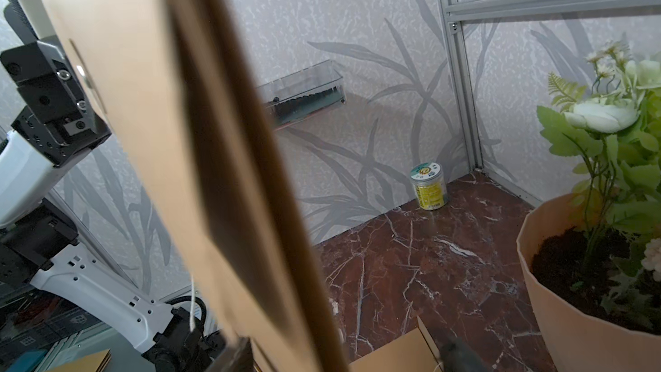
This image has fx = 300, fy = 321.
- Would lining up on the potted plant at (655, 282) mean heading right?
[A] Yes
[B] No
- A
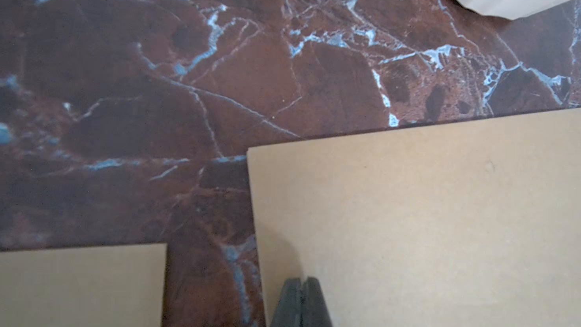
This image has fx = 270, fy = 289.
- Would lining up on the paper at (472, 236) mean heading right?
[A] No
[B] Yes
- B
